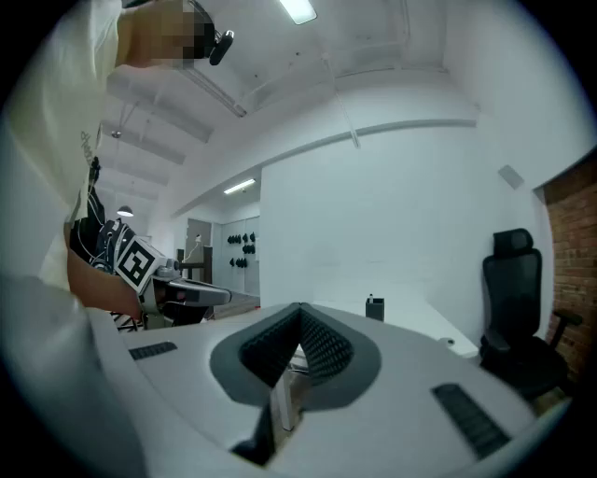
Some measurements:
### What's the length of the vector from pixel x=327, y=146 to pixel x=199, y=202 (millimetres)? Digits only.
2386

### What is the direct line distance between pixel x=280, y=203 and pixel x=303, y=266 (millimetres)? Digits only.
621

### Of pixel x=303, y=266 and pixel x=280, y=203, is the latter farther from the camera? Return a boolean.
true

### Depth estimate for pixel x=310, y=218, please. [millimetres] Digits only.
1132

